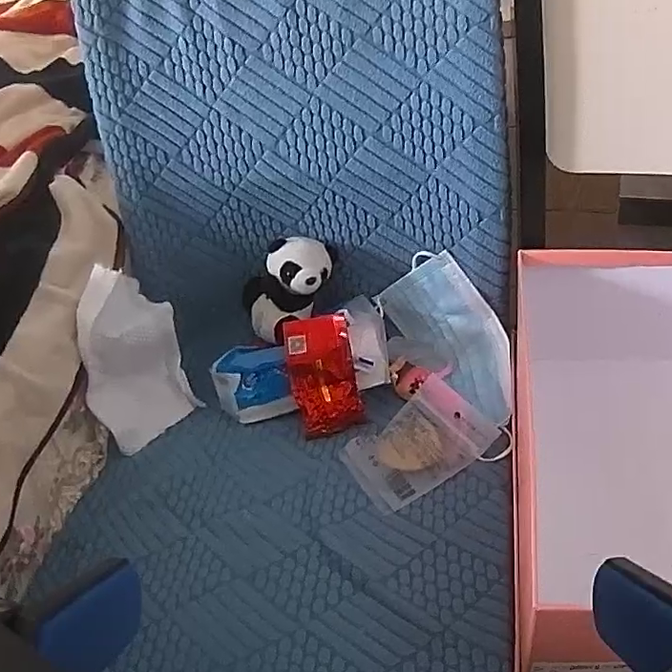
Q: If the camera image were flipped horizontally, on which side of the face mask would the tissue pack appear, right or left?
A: right
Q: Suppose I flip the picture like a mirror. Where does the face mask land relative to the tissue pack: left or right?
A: left
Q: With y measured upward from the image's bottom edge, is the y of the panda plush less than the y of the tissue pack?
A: no
